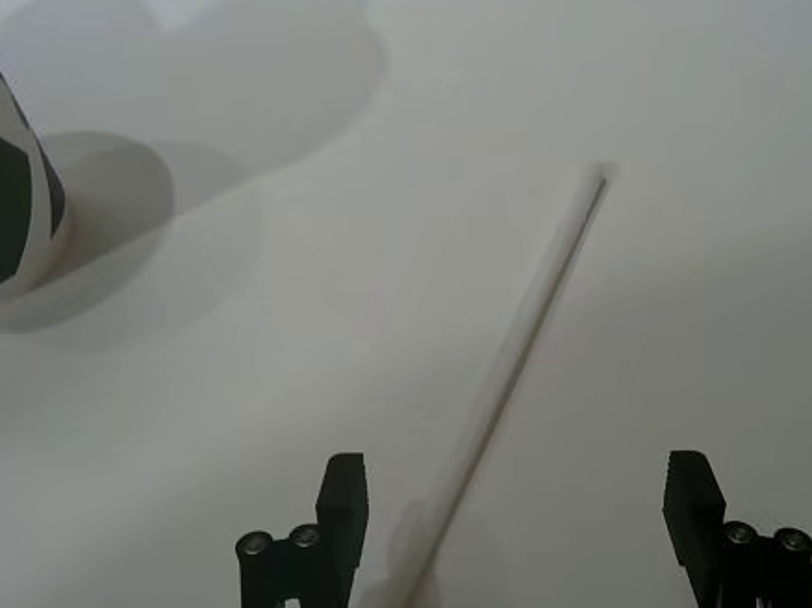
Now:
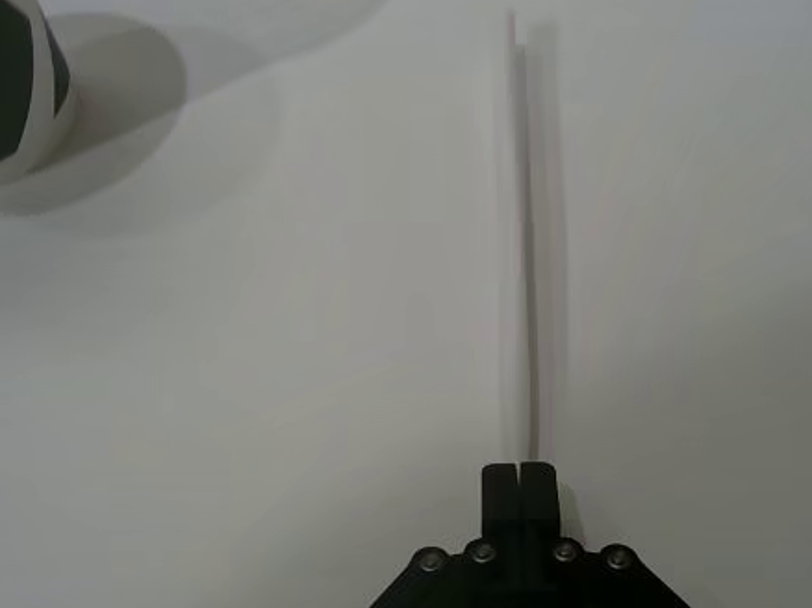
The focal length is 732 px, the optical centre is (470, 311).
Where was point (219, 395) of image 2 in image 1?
[211, 505]
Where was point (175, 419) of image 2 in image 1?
[169, 530]
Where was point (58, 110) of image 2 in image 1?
[54, 232]
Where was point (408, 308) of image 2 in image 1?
[388, 412]
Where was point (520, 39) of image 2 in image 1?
[486, 144]
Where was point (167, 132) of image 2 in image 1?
[157, 246]
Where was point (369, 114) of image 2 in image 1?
[347, 222]
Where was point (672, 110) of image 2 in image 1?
[630, 208]
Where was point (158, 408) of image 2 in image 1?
[153, 520]
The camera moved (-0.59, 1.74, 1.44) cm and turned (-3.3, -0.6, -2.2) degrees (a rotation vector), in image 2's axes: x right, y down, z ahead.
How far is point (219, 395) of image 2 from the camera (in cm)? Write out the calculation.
Match in image 1: (211, 505)
Lens distortion: small
Without the rotation = (211, 505) rotated by (3.3, 0.6, 2.2) degrees = (217, 450)
Shift in y = 450 - 395 = 55 px
Pixels from centre = 450 - 311 = 139 px
Depth = (focal length · move down - pixels from centre · move ahead) / shift = (732 · 1.74 - 139 · 1.44) / 55 = (1273.68 - 200.16) / 55 = 1073.52 / 55 = 19.5 cm
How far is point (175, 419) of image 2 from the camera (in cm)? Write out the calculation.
Match in image 1: (169, 530)
Lens distortion: small
Without the rotation = (169, 530) rotated by (3.3, 0.6, 2.2) degrees = (175, 473)
Shift in y = 473 - 419 = 54 px
Pixels from centre = 473 - 311 = 162 px
Depth = (focal length · move down - pixels from centre · move ahead) / shift = (732 · 1.74 - 162 · 1.44) / 54 = (1273.68 - 233.28) / 54 = 1040.4 / 54 = 19.3 cm
